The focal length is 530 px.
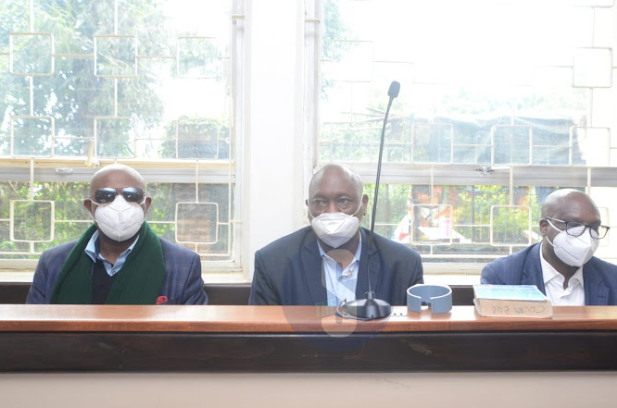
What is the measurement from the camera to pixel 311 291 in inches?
77.7

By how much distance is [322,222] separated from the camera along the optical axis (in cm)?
198

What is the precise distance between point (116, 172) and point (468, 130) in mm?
1804

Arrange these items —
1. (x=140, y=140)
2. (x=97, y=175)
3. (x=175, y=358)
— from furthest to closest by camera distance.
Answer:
(x=140, y=140) > (x=97, y=175) > (x=175, y=358)

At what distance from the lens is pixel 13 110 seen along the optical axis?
112 inches

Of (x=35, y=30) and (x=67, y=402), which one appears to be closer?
(x=67, y=402)

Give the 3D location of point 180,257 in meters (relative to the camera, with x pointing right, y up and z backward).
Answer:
(-0.54, -0.23, -2.25)

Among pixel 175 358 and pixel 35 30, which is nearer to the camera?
pixel 175 358

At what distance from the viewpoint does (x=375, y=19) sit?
284 cm

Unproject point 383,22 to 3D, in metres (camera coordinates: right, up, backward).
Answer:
(0.40, 0.97, -2.84)

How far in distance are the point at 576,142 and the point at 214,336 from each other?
8.32 ft

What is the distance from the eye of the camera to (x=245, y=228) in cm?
263

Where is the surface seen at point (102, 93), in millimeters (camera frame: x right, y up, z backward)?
(-1086, 581, -2848)

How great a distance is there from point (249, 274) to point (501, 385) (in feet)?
5.43

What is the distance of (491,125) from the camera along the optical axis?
287 centimetres

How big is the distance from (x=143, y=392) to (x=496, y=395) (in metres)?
0.72

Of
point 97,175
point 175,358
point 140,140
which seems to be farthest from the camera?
point 140,140

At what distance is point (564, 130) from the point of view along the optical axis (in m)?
2.88

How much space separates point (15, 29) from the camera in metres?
2.86

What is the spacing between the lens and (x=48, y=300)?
214 cm

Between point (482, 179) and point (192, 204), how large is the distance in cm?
157

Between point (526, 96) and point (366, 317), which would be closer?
point (366, 317)

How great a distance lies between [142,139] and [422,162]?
150cm
